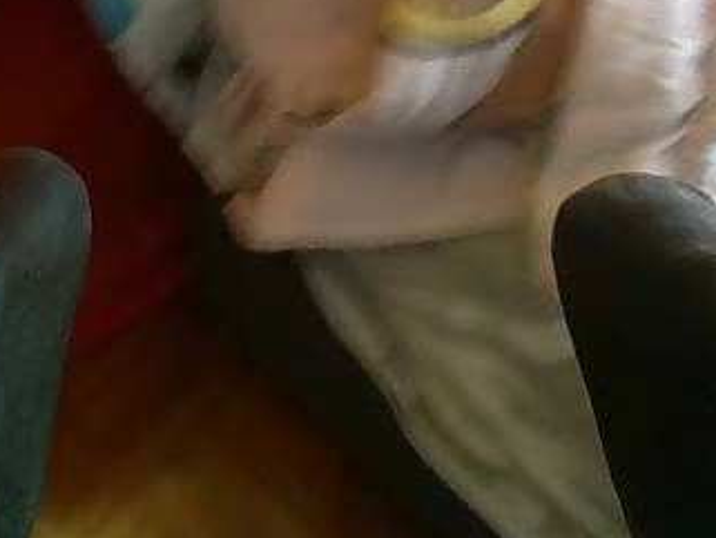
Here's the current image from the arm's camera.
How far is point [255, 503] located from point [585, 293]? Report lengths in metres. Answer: 0.699 meters.
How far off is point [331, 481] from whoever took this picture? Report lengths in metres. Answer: 0.780 meters.
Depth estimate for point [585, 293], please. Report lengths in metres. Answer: 0.100 meters.
